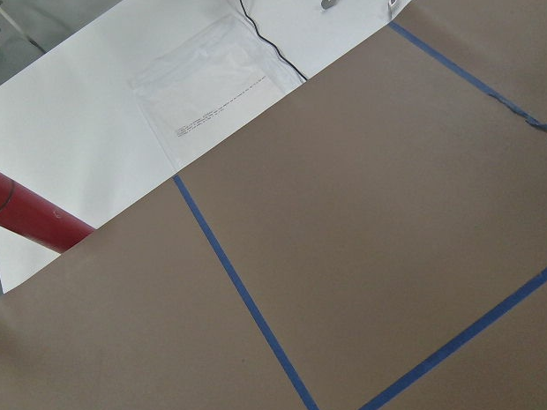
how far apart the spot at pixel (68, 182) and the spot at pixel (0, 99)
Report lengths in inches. roughly 15.5 in
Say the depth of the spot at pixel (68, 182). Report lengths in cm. roughly 82.9 cm
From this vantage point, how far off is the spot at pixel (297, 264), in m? roughly 0.491 m
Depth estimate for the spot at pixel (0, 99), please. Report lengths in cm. roughly 102.1 cm
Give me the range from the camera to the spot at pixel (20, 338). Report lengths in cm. roughly 55.4 cm
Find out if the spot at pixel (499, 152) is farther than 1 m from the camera no
